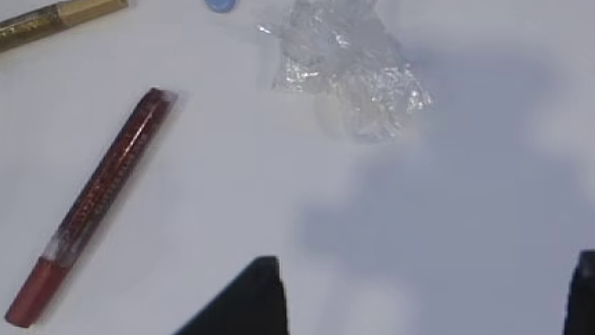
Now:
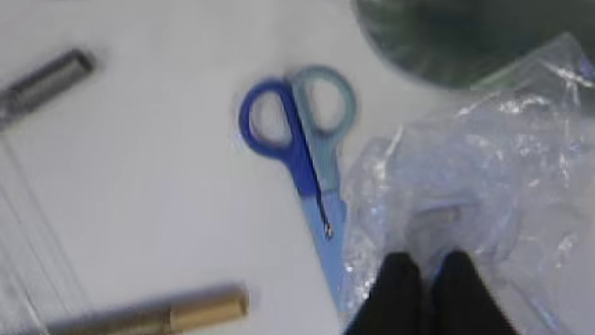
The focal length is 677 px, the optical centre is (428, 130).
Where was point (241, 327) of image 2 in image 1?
[123, 18]
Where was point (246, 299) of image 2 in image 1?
[125, 0]
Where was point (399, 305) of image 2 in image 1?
on the gripper
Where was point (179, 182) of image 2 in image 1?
out of view
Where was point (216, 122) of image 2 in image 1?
out of view
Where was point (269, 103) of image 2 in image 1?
out of view
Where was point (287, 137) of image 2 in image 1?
out of view
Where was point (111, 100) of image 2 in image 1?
out of view
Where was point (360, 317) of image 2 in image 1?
on the gripper
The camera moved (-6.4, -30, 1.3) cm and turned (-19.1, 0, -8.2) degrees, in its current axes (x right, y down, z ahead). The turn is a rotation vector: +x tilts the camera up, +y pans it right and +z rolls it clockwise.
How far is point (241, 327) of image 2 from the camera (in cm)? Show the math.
Match in image 1: (123, 18)
Lens distortion: small
With the camera's turn undone = (123, 18) rotated by (19.1, 0, 8.2) degrees = (121, -288)
Shift in y = -288 - 327 = -615 px
Pixels from centre = -288 - 130 = -418 px
Depth = (focal length * move down - pixels from centre * move ahead) / shift = (677 * (-30) - (-418) * 1.3) / (-615) = (-20310 - (-543.4)) / (-615) = -19766.6 / (-615) = 32.1 cm
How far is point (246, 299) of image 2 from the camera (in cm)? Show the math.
Match in image 1: (125, 0)
Lens distortion: small
With the camera's turn undone = (125, 0) rotated by (19.1, 0, 8.2) degrees = (123, -311)
Shift in y = -311 - 299 = -610 px
Pixels from centre = -311 - 130 = -441 px
Depth = (focal length * move down - pixels from centre * move ahead) / shift = (677 * (-30) - (-441) * 1.3) / (-610) = (-20310 - (-573.3)) / (-610) = -19736.7 / (-610) = 32.4 cm
